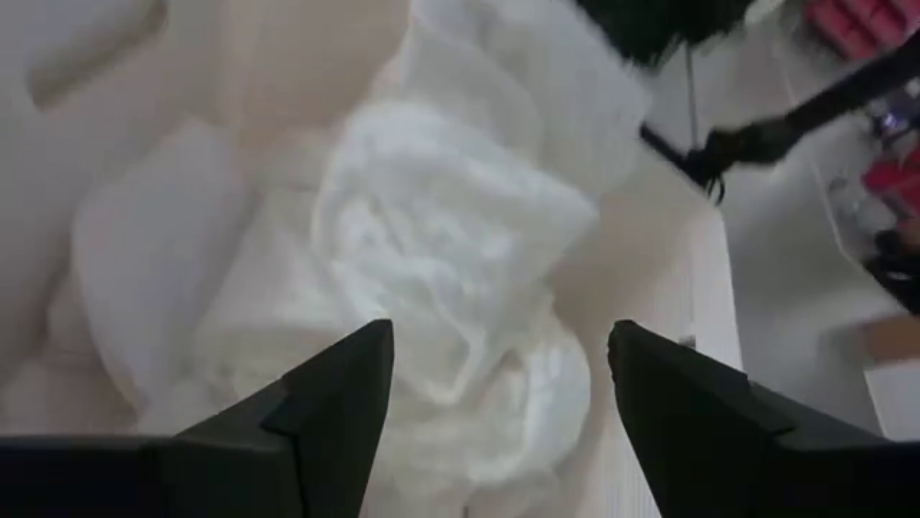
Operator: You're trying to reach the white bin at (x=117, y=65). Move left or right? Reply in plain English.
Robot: Left, I think.
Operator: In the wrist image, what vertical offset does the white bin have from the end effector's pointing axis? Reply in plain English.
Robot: You need 70mm up.
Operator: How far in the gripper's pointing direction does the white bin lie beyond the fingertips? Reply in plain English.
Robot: Around 153mm to go.
